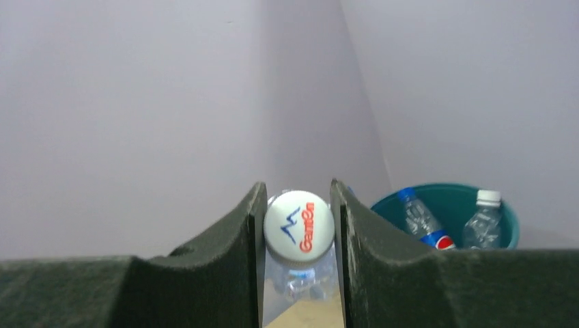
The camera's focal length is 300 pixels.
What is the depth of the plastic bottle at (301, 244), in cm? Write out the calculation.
Actual size ≈ 2.8 cm
Edge pixels: (267, 246), (333, 243)
Apparent size = sqrt((333 - 267)^2 + (246 - 243)^2) = 66 px
Distance = focal length * actual size / apparent size = 300 * 2.8 / 66 = 12.7 cm
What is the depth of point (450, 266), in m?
0.037
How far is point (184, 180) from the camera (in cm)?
62.5
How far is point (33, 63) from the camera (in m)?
0.472
